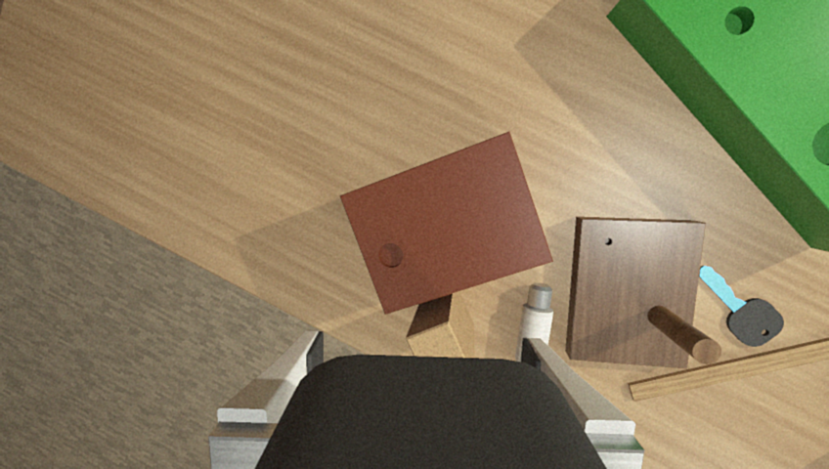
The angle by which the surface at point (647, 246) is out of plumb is 90 degrees.
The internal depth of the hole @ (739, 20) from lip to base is 0.9 cm.
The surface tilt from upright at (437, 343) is 90 degrees.
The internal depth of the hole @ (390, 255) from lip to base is 0.4 cm.
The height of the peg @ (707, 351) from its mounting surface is 4.7 cm.
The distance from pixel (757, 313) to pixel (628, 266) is 7.9 cm.
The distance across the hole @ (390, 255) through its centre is 1.2 cm.
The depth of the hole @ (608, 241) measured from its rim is 0.7 cm.
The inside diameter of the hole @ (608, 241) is 0.4 cm.
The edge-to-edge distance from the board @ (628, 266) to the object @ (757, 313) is 0.6 cm.
